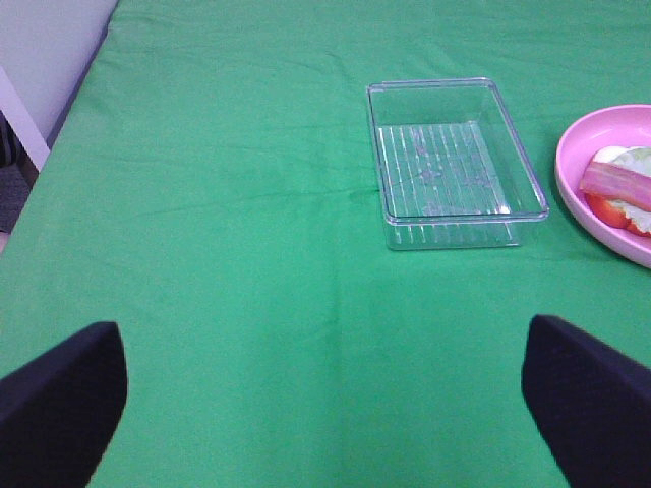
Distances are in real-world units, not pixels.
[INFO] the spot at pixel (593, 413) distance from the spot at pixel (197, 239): 39.5 cm
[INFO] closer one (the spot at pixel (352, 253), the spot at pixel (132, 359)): the spot at pixel (132, 359)
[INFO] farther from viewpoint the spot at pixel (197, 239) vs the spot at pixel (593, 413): the spot at pixel (197, 239)
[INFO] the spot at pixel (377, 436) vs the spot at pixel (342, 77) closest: the spot at pixel (377, 436)
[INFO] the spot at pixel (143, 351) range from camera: 38.5 cm
